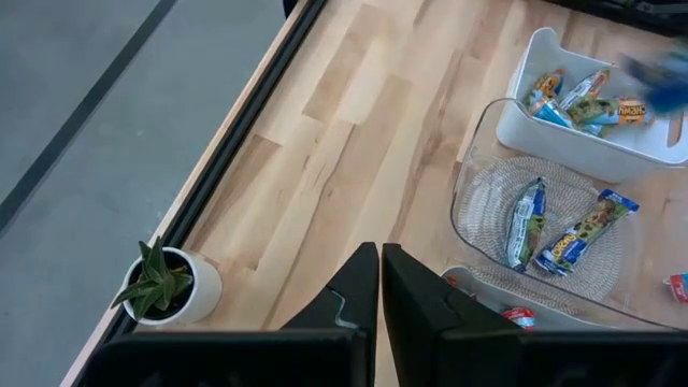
Q1. Which is nearer to us in this shot, pixel (574, 263) or pixel (198, 170)?
A1. Pixel (574, 263) sits closer.

Q2. In this picture, how far from the camera is pixel (288, 142)?
A2. Approximately 0.471 meters.

Q3. Camera-to-pixel (376, 258) range?
A3. Around 0.092 meters.

